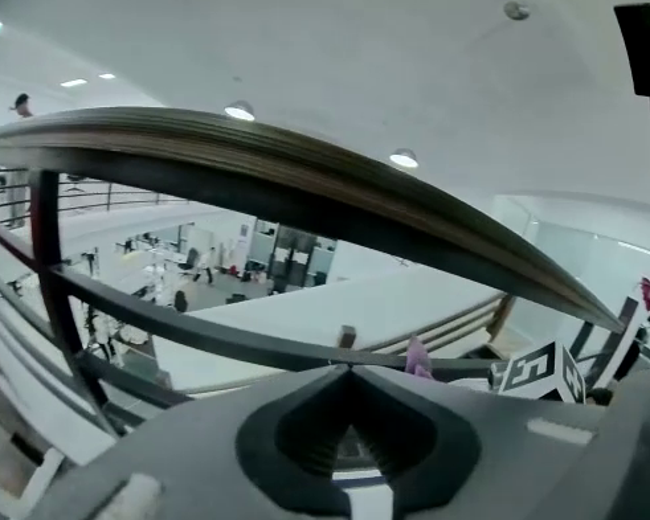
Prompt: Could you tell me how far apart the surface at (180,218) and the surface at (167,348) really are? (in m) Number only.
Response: 3.52

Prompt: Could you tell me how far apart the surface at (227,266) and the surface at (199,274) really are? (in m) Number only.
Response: 1.10

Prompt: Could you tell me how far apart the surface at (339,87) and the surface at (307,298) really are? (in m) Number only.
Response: 4.08

